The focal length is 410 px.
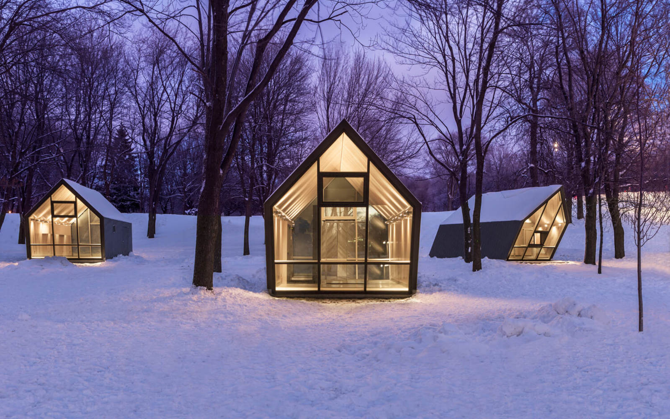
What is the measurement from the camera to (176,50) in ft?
74.1

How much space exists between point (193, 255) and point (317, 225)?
12345 mm

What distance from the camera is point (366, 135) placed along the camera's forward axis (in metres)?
22.8

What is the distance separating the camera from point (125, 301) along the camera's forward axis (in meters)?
8.48

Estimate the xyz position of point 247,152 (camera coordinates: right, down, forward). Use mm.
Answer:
(-4495, -2907, 21125)

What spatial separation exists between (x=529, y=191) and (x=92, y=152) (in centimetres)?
2821

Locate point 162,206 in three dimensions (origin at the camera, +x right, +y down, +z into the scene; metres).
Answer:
(-19.00, -0.35, 45.47)

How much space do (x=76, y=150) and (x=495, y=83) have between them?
21.4 meters

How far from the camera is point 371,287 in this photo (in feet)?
34.6

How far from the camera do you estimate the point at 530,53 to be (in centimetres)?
1680

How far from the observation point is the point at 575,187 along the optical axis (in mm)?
22000

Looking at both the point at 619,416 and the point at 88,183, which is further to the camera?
the point at 88,183

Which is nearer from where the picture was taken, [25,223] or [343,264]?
[343,264]

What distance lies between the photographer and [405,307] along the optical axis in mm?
9102

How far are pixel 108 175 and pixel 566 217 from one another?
27.5m

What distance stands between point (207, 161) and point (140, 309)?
11.3ft

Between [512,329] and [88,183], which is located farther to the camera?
[88,183]

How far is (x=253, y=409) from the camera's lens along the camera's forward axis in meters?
3.94

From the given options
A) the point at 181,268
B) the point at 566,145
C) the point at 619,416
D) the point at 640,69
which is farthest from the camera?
the point at 566,145

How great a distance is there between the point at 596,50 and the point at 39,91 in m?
23.2

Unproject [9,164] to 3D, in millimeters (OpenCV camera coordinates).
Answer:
(-15957, -2230, 20234)

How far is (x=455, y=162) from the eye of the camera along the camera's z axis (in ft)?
116

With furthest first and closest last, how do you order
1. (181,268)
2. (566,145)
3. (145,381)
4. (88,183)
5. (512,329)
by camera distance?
(88,183)
(566,145)
(181,268)
(512,329)
(145,381)
